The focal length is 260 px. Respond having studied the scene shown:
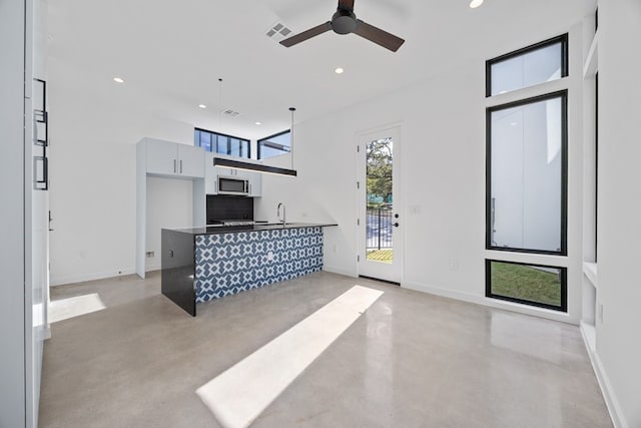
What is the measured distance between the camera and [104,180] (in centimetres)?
443

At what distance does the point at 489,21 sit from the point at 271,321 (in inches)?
146

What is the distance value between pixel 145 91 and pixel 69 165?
1.68 metres

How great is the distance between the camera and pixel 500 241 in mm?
3219

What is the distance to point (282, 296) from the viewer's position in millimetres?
3508

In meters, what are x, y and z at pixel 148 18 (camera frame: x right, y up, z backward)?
(-1.65, 1.87, -2.52)

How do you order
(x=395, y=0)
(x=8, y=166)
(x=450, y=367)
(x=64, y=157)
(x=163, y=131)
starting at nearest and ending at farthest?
(x=8, y=166), (x=450, y=367), (x=395, y=0), (x=64, y=157), (x=163, y=131)

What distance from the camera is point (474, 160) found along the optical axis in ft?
10.9

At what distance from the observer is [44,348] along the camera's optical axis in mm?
2193

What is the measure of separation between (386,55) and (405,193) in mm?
1850

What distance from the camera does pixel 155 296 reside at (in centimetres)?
351

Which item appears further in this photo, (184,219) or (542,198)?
(184,219)

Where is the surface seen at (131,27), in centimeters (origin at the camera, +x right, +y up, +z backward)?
(-190, 187, -264)

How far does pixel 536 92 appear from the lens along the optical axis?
2.90 m

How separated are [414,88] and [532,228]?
2410 mm

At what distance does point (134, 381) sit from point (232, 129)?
17.1 ft

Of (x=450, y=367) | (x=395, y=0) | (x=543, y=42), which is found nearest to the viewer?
(x=450, y=367)

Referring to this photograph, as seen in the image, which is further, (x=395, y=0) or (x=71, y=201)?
(x=71, y=201)

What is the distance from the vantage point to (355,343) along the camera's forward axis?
7.51ft

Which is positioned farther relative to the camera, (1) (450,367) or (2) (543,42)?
(2) (543,42)

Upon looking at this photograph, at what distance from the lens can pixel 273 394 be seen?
165 centimetres

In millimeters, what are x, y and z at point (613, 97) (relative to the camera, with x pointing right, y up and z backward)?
(1812, 719, -1623)

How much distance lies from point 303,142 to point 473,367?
4617 mm
